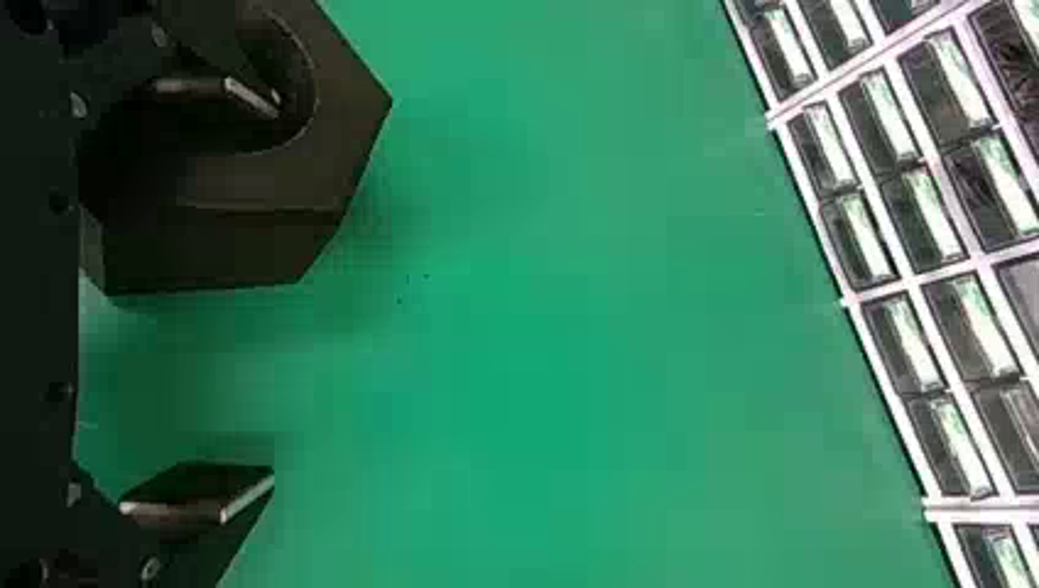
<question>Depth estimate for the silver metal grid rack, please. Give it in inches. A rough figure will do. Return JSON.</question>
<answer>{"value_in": 15}</answer>
